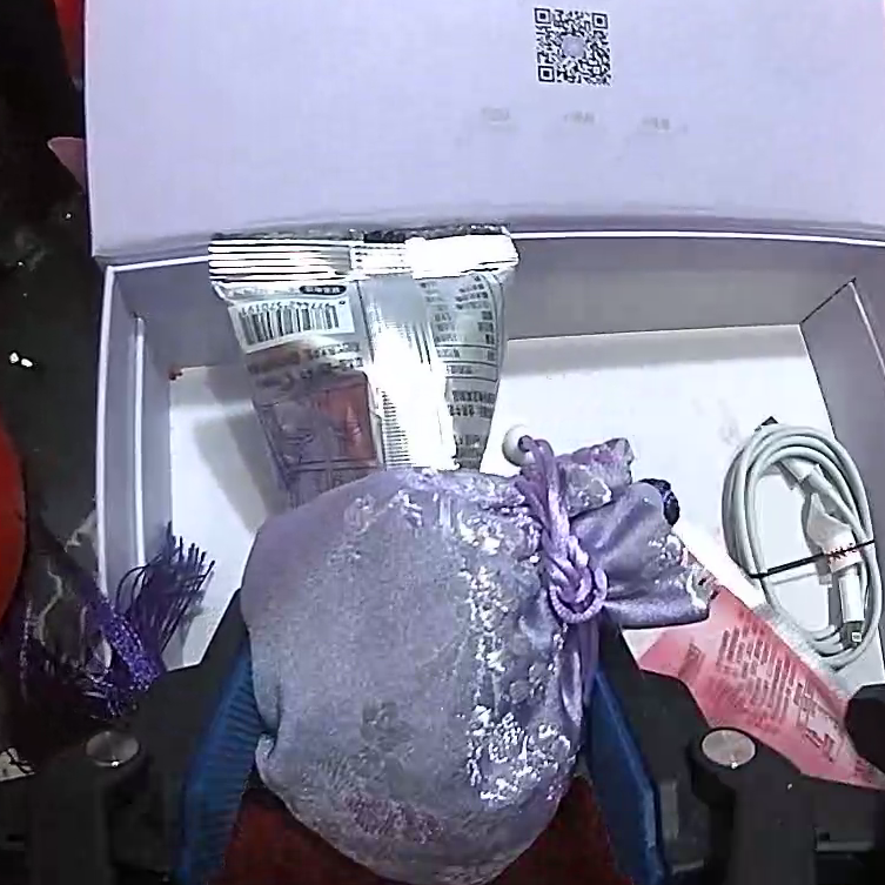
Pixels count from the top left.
Input: I need the actual distance from the silver snack packet seen at <371, 344> to the lilac drawstring pouch seen at <417, 610>, not the on-screen one. Give it in cm. Just the number.
Output: 6.5
Input: For a two-finger grasp, how wide is the lilac drawstring pouch seen at <417, 610>, in cm? Just the number.
Output: 5.2
Input: Can you tell me which is farther away, the silver snack packet seen at <371, 344> or the lilac drawstring pouch seen at <417, 610>?
Output: silver snack packet
